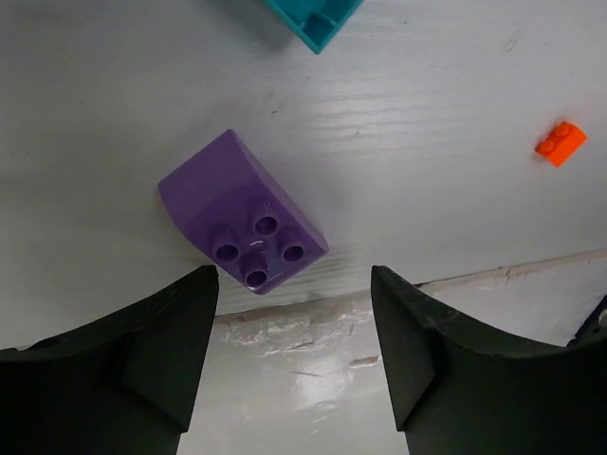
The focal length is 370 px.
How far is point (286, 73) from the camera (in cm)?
11.4
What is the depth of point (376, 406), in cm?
26.0
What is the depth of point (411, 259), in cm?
18.1
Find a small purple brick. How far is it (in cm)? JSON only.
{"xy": [222, 199], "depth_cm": 11.9}
